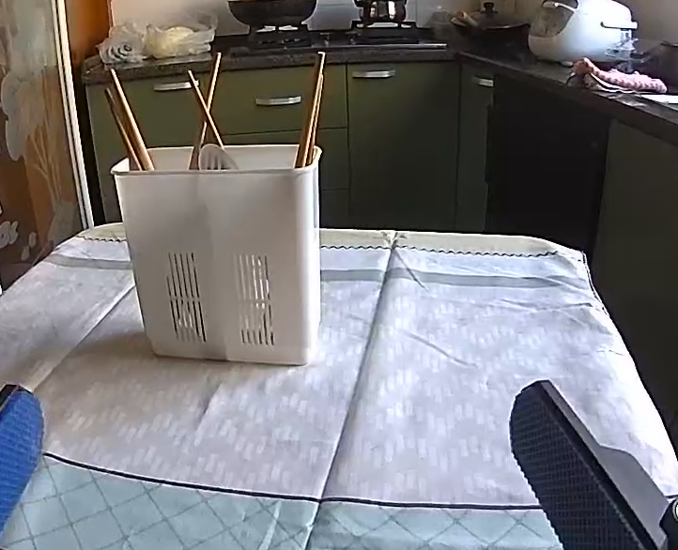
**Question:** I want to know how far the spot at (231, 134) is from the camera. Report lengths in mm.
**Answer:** Roughly 1851mm.

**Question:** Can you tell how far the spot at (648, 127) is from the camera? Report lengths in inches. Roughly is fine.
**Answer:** I'd say 38in.

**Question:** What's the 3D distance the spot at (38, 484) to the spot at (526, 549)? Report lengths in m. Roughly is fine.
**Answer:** Approximately 0.29m.

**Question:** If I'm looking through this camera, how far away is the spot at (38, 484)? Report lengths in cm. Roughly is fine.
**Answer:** 31cm.

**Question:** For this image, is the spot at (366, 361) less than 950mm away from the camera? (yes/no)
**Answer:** Yes

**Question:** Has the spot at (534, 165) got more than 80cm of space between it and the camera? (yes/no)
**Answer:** Yes

